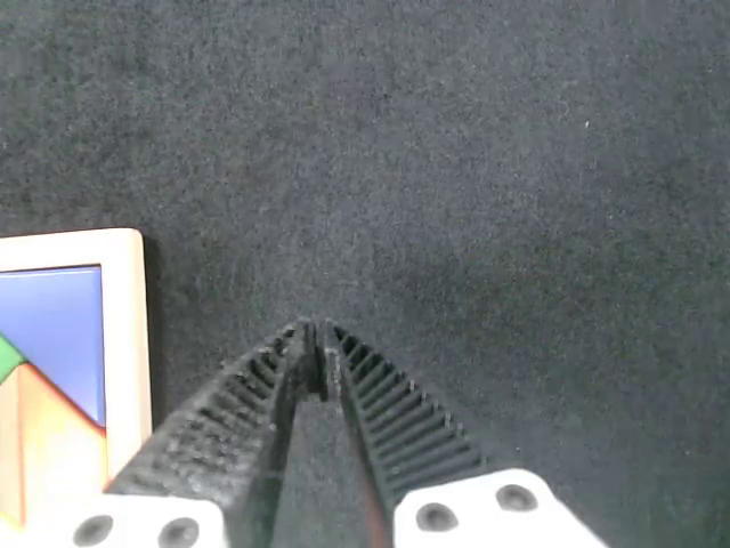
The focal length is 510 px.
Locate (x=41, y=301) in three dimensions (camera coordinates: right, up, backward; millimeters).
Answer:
(-104, -9, -160)

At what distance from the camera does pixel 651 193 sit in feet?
0.553

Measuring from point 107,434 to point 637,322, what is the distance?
0.168m

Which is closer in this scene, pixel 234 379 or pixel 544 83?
pixel 234 379

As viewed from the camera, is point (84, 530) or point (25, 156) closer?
point (84, 530)

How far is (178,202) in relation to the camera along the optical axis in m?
0.169

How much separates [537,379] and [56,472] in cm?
15.0

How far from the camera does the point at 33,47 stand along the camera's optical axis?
0.571ft

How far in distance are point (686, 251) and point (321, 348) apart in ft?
0.407

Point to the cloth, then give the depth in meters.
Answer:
(457, 137), 0.170 meters

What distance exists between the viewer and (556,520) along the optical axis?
2.93 inches

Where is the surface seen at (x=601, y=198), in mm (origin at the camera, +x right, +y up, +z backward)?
(74, 25, -168)

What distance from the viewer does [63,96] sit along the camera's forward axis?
0.172 meters

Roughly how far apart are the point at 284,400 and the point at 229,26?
0.438 ft

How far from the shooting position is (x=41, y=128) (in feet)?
0.562

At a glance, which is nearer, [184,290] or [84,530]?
[84,530]

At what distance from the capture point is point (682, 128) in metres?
0.170

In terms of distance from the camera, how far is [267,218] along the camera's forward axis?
0.168 m
